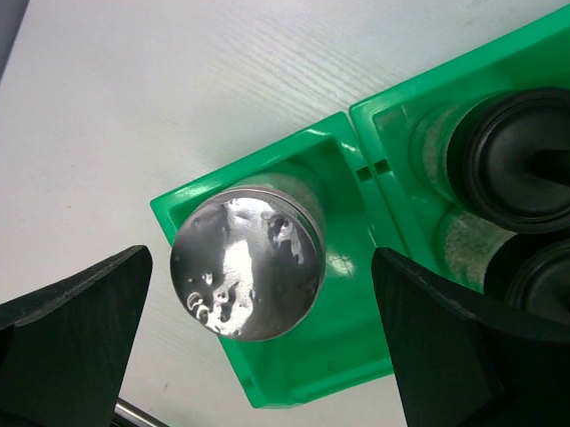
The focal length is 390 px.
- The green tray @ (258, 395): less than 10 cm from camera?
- nope
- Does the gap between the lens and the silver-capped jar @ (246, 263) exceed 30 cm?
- nope
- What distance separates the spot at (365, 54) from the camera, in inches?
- The depth is 10.4 in.
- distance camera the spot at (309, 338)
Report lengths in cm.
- Maybe 30.7 cm.
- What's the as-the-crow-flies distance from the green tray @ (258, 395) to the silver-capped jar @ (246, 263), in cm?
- Looks like 13.2 cm.
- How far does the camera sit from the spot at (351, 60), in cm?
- 26.6 cm from the camera.
